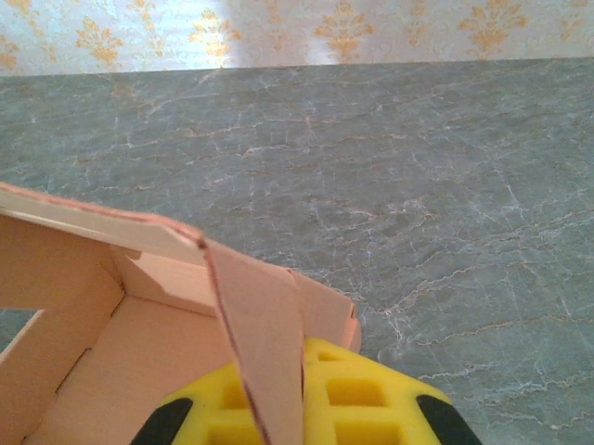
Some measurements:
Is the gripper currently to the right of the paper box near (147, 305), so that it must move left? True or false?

true

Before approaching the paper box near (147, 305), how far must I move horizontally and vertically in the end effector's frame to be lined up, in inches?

Move the gripper 3.7 in left and 2.8 in down.

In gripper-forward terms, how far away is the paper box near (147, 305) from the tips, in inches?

4.2 in from the fingertips.

